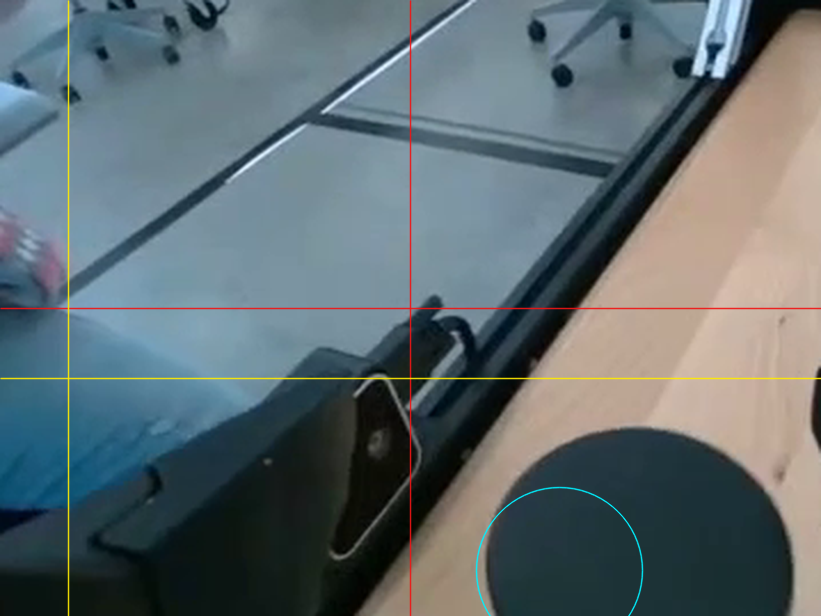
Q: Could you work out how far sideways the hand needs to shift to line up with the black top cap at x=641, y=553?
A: 0.7 cm to the right.
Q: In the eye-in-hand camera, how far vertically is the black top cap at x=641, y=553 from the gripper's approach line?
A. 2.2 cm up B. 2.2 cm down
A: B. 2.2 cm down
